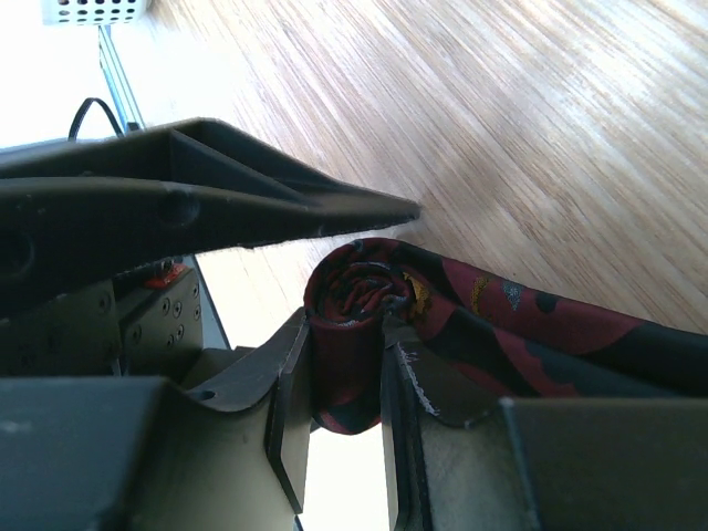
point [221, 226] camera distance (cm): 10.0
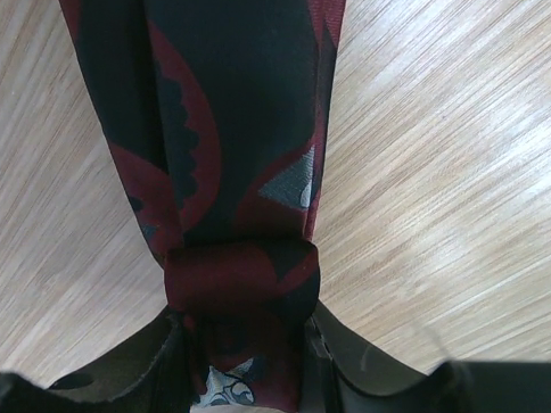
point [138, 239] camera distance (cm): 13.1
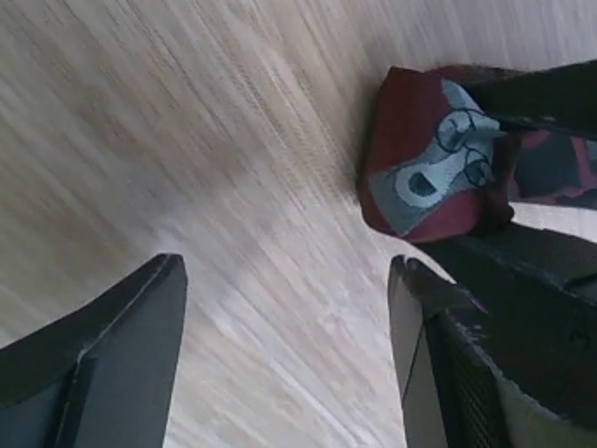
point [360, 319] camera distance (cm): 22.9
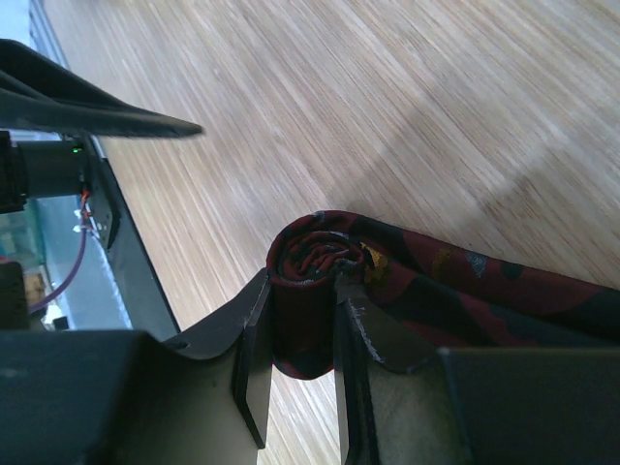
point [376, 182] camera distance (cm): 14.8
